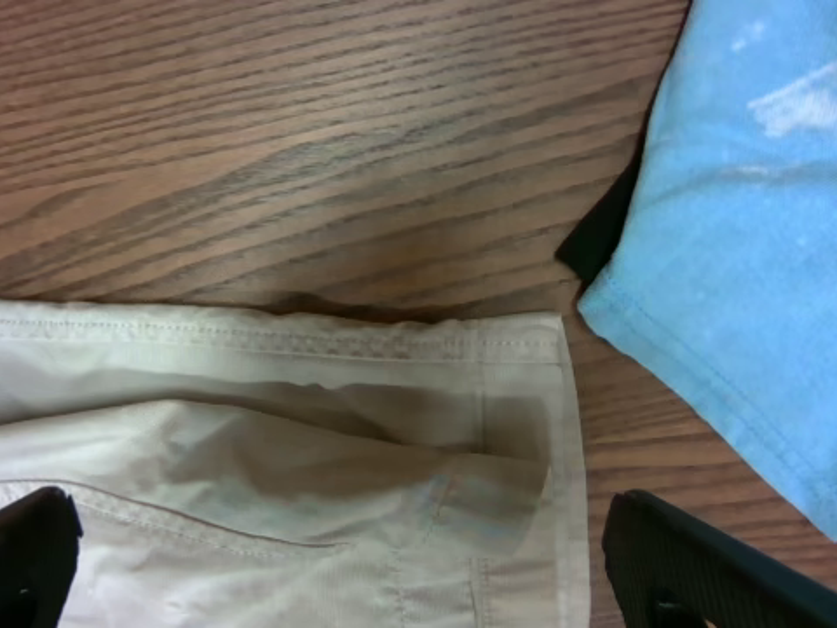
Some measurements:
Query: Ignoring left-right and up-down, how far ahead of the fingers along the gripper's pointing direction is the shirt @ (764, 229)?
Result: 9.2 centimeters.
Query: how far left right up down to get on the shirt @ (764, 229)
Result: Right: 12.7 centimeters and up: 2.4 centimeters.
